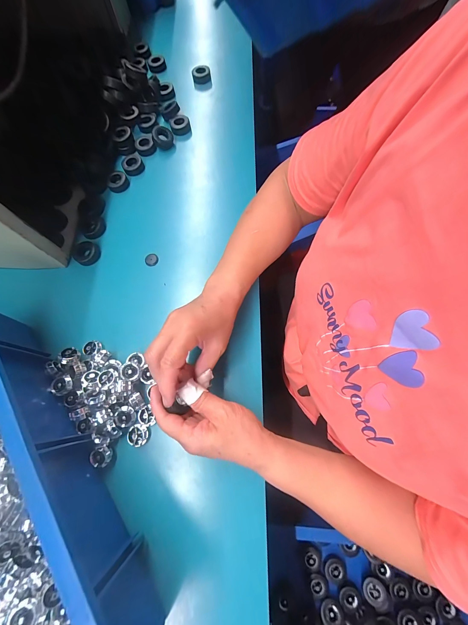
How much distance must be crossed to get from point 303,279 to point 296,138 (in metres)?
0.663

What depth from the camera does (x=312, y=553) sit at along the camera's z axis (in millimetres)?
460

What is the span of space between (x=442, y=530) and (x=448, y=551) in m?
0.013

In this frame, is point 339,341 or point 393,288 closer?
point 393,288

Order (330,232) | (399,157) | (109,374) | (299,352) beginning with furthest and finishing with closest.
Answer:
(299,352)
(109,374)
(330,232)
(399,157)

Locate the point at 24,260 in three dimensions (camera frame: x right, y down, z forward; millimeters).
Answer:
(-342, -84, 411)

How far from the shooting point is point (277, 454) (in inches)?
10.22

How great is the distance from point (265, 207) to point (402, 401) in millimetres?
272

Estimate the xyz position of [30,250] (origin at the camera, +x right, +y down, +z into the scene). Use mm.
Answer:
(-306, -92, 378)

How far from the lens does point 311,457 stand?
27.1 centimetres

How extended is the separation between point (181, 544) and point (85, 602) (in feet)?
0.586

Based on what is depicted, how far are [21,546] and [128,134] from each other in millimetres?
636

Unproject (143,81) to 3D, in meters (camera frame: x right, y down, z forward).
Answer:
(-0.195, -0.497, 0.543)

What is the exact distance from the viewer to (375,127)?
0.683 ft

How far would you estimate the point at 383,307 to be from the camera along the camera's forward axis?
0.198m

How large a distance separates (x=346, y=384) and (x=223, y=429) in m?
0.127

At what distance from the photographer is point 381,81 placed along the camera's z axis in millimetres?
226

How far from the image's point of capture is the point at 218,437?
0.253m

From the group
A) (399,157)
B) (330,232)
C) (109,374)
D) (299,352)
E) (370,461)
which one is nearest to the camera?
(399,157)

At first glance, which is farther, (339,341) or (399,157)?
(339,341)

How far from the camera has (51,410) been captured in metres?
0.316

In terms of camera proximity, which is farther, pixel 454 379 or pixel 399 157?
pixel 399 157

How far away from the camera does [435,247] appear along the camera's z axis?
16.4cm
